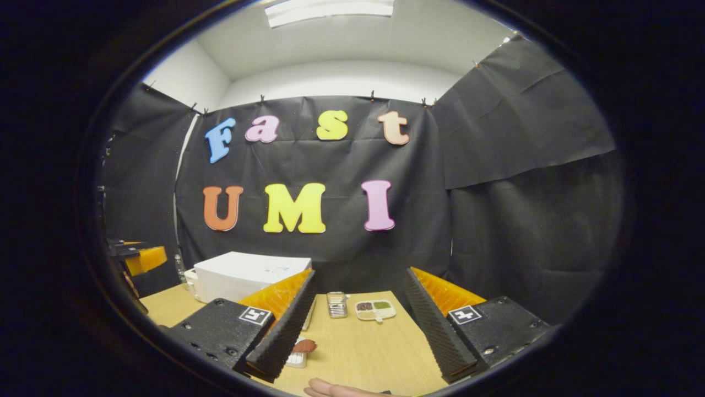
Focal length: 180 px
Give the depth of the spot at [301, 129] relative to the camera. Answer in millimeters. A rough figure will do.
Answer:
1023 millimetres
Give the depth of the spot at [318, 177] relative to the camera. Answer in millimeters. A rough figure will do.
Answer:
1005 millimetres
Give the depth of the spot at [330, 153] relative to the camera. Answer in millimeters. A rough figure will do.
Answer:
1021 millimetres
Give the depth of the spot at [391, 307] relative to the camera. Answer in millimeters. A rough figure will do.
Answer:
639 millimetres
